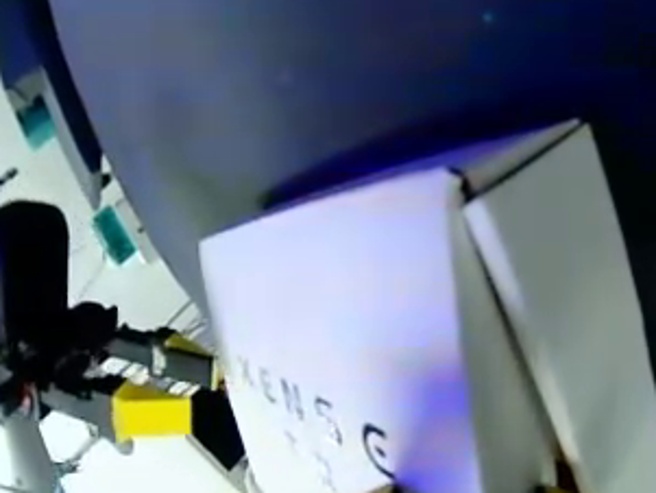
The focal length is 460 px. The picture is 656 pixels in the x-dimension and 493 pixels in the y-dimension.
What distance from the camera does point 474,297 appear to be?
2.96 inches

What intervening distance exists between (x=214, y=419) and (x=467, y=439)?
1972mm

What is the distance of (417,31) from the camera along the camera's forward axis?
106 millimetres

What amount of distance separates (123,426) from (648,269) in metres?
0.216

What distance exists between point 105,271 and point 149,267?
324mm

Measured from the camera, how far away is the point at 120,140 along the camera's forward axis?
500 millimetres

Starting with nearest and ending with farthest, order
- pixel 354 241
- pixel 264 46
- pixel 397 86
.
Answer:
pixel 354 241 < pixel 397 86 < pixel 264 46

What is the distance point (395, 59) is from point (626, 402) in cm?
10.9

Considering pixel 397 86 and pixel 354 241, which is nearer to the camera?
pixel 354 241

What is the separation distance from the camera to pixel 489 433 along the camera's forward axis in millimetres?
78

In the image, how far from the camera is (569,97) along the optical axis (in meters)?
0.082

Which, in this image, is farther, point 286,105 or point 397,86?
point 286,105

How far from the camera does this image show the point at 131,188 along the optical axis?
23.96 inches

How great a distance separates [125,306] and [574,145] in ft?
10.631

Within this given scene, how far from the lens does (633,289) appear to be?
9.0 cm

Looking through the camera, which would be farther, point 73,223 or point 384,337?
point 73,223

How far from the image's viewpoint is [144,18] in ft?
0.825

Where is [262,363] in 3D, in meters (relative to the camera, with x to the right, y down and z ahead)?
(-0.028, 0.046, 0.180)

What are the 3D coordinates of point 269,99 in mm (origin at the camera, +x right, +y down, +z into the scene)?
(-27, -60, 182)

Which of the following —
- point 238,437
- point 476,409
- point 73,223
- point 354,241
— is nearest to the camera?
point 476,409

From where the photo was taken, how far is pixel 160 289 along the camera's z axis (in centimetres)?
306.3

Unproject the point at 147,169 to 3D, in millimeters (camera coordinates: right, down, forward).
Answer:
(-194, -84, 452)

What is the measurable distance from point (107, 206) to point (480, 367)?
2.870m
